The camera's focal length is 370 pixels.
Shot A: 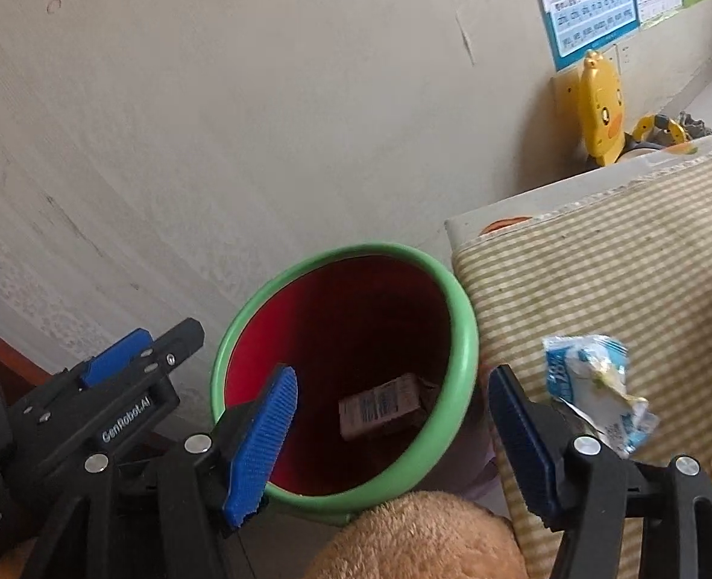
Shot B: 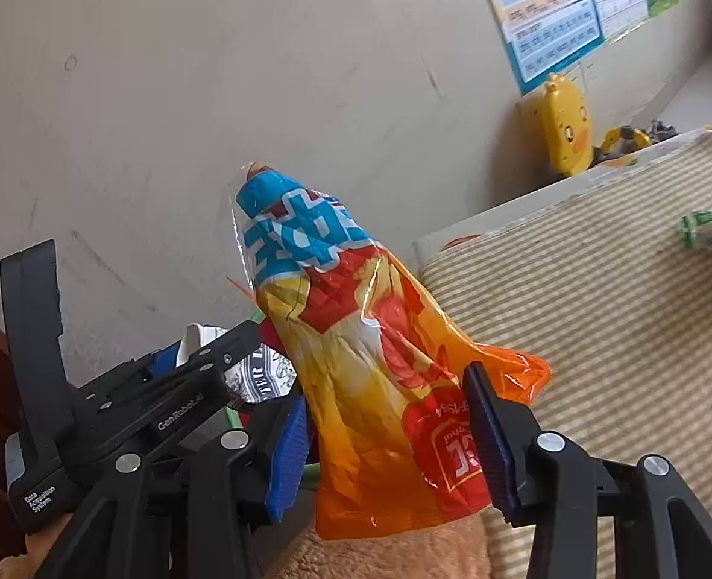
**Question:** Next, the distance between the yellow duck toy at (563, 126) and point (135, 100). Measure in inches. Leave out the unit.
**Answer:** 29.6

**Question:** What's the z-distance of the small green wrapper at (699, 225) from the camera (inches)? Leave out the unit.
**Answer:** 9.0

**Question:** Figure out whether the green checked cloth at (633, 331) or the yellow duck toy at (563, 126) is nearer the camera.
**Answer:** green checked cloth

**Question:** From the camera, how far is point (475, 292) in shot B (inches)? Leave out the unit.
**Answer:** 13.8

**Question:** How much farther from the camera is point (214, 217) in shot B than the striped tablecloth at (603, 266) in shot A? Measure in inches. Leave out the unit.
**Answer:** 10.4

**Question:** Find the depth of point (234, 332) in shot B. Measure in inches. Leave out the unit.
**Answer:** 8.3

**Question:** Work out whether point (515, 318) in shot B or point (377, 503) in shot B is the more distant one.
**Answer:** point (515, 318) in shot B

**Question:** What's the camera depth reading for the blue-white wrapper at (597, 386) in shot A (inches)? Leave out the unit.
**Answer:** 7.0

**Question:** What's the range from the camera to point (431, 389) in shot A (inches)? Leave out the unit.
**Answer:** 17.1

